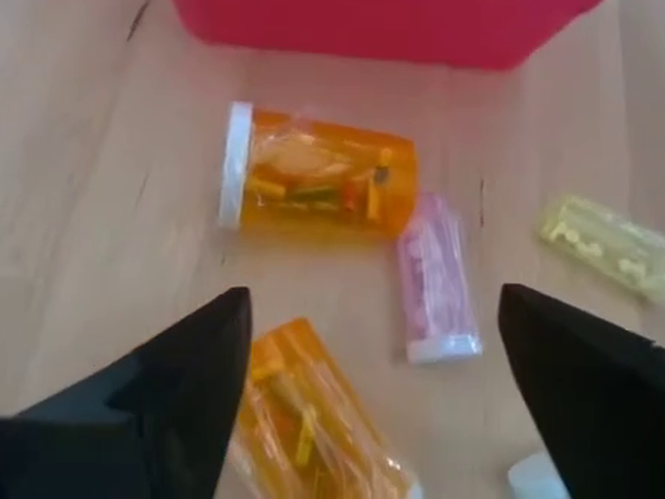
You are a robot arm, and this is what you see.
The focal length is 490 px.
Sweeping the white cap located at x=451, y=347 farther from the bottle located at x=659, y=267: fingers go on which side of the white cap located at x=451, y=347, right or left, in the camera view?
right
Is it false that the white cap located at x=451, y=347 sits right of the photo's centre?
no
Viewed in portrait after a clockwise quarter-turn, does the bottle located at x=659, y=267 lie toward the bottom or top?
bottom
